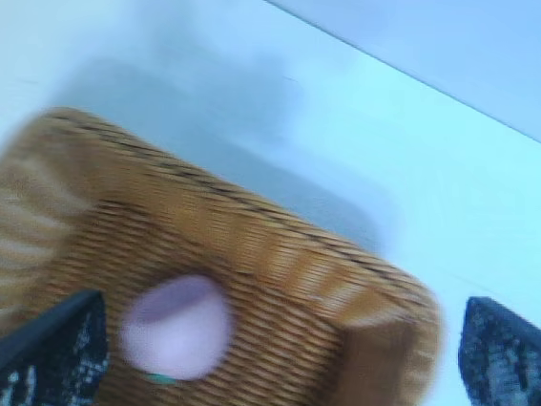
| the surface at [479, 279] distance to camera | 0.350 metres |
| the surface at [357, 55] distance to camera | 0.404 metres |
| the surface at [291, 76] distance to camera | 0.401 metres |
| the surface at [301, 123] distance to camera | 0.391 metres |
| the surface at [20, 184] distance to camera | 0.301 metres |
| the surface at [133, 93] distance to camera | 0.398 metres |
